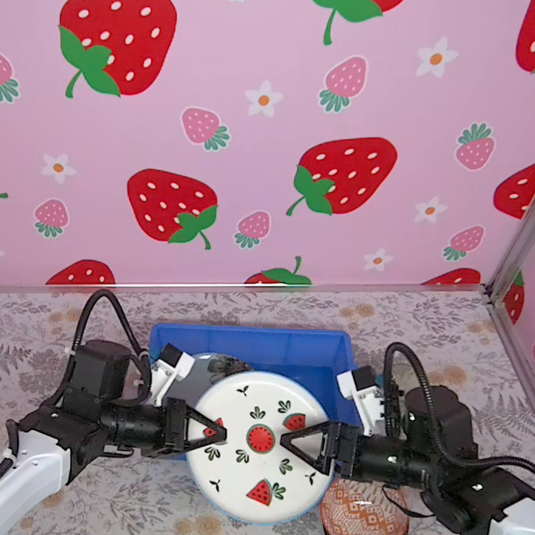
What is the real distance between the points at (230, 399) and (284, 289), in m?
0.532
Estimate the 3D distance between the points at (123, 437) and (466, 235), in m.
0.877
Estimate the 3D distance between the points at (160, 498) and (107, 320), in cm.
41.3
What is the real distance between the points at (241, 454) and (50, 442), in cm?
27.7
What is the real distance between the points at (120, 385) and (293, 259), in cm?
65.9
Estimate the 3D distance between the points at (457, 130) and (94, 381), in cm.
79.4
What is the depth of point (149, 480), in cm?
96.2
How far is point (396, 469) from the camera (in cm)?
68.1
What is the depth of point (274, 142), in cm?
102.1
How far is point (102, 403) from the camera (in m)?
0.660
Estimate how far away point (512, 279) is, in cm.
123.5
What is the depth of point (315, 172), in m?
1.069
